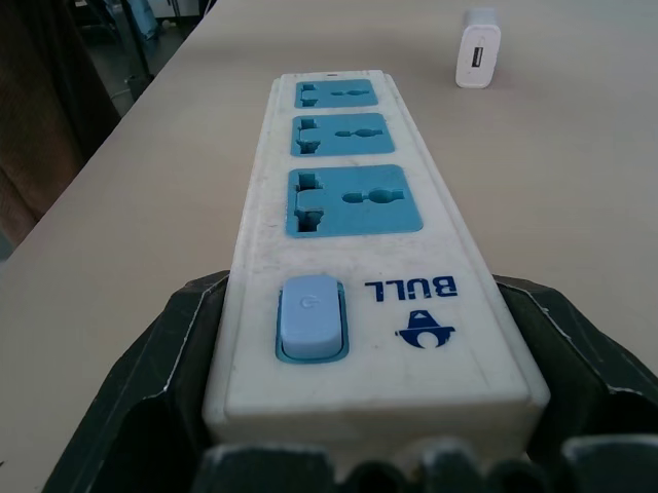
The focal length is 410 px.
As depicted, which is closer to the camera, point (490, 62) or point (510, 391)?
point (510, 391)

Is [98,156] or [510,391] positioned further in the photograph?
[98,156]

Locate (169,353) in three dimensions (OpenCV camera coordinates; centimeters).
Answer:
(-2.4, 1.7, 6.3)

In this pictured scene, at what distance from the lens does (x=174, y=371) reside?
60mm

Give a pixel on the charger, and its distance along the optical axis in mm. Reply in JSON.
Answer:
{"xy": [478, 48], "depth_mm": 248}

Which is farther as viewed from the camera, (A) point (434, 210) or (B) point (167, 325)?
(A) point (434, 210)

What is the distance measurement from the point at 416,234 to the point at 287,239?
1.20 inches

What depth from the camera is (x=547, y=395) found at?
2.52 inches

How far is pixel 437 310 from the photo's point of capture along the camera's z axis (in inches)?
3.00

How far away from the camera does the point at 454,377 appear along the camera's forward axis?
0.216 feet

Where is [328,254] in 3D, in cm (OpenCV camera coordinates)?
(0.1, 0.2, 9.0)

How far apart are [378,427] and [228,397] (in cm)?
2.4

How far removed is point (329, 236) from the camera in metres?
0.10

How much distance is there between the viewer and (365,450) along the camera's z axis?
2.56 inches

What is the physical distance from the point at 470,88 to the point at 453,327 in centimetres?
25.1

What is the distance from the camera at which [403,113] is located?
0.504 ft

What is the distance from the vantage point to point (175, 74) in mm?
354

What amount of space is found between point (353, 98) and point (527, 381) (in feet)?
0.44
